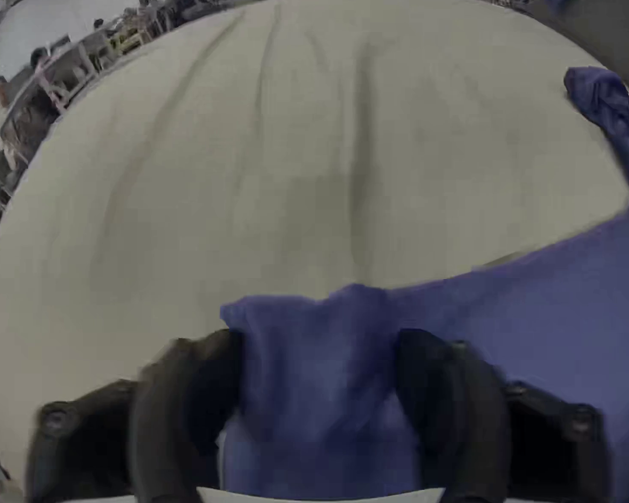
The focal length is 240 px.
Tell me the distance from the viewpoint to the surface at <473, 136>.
0.134 metres
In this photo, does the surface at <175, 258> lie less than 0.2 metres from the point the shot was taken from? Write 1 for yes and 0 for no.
1
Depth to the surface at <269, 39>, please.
0.260 metres
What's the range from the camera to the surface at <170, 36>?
0.515 metres
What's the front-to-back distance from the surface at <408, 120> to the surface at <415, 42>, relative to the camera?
0.059 metres
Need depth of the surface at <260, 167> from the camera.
0.148 metres
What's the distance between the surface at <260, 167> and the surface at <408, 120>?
0.109 metres
